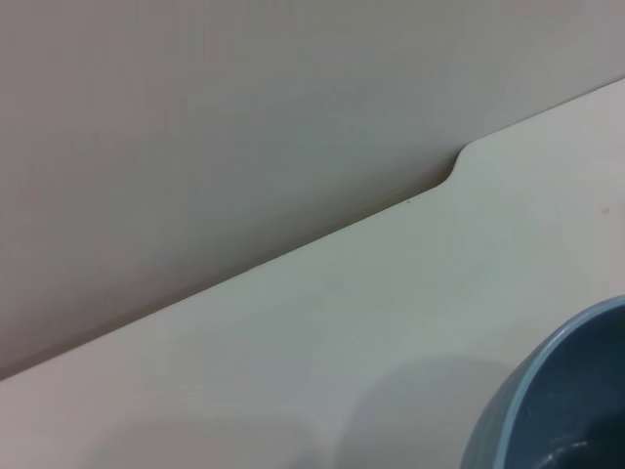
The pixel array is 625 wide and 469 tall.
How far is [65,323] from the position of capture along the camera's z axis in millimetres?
326

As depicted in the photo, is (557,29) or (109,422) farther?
(557,29)

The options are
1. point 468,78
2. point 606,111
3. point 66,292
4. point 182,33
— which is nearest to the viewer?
point 182,33

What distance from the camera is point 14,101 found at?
0.746 feet

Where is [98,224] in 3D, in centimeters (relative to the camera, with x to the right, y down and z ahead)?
(-10.1, -0.6, 29.2)

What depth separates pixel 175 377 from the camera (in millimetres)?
304

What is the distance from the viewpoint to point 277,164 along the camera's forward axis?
0.338 meters

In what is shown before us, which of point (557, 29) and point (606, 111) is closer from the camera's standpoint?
point (557, 29)

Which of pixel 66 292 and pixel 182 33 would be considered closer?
pixel 182 33

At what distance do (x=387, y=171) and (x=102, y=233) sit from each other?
0.197 m

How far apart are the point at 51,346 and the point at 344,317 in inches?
6.41

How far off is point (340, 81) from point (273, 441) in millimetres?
188

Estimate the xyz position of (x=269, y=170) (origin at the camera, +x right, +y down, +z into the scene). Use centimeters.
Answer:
(-2.1, -3.8, 33.7)

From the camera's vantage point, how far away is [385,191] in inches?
16.68

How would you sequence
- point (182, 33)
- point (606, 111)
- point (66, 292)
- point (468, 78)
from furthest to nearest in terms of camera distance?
1. point (606, 111)
2. point (468, 78)
3. point (66, 292)
4. point (182, 33)

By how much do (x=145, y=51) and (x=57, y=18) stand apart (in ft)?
0.122

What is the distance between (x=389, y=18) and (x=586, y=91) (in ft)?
0.900

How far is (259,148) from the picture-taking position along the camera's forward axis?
320 millimetres

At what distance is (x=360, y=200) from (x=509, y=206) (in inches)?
4.03

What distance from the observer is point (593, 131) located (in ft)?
1.576

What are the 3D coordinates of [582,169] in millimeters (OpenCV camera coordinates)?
(206, -50, 448)

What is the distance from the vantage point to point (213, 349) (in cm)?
31.7

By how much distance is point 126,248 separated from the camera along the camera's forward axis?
1.031 ft
